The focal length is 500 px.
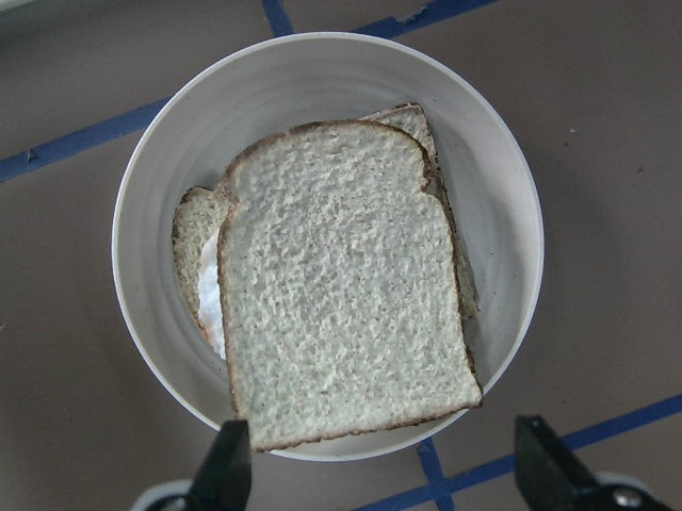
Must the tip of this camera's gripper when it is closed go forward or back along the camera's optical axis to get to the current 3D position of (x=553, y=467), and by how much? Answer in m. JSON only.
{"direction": "back", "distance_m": 0.041}

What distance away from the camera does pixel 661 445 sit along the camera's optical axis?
0.272 meters

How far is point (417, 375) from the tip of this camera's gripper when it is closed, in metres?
0.060

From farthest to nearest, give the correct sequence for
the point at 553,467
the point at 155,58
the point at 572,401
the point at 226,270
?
the point at 572,401 > the point at 155,58 > the point at 226,270 > the point at 553,467

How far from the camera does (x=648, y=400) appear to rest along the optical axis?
269mm

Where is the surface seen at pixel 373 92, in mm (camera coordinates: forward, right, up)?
(236, 14, 78)

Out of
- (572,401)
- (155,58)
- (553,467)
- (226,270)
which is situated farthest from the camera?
(572,401)

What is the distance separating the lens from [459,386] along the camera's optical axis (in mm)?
219

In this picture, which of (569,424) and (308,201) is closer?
(308,201)

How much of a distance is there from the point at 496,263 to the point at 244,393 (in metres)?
0.134

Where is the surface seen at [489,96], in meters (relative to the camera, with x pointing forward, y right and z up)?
(0.250, 0.074, 0.080)

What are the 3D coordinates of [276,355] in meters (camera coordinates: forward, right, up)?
(0.208, -0.028, -0.042)

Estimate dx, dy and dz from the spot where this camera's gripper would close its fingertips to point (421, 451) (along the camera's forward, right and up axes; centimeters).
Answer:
(11.0, 3.1, -5.0)

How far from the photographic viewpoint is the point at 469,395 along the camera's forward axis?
0.719ft

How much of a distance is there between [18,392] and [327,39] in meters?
0.238

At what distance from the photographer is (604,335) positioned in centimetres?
26.5

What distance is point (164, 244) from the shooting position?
242mm

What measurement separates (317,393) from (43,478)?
0.172 metres

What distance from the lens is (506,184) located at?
234 millimetres

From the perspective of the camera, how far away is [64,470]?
10.46 inches

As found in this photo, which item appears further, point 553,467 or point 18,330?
point 18,330

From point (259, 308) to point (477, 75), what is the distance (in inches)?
6.22

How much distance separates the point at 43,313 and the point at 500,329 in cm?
23.3

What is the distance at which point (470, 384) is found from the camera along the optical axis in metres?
0.219

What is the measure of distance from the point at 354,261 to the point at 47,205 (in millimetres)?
162

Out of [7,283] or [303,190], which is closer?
[303,190]

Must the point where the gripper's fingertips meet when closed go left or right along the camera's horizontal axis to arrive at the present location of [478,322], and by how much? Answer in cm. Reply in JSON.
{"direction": "right", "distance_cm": 5.7}
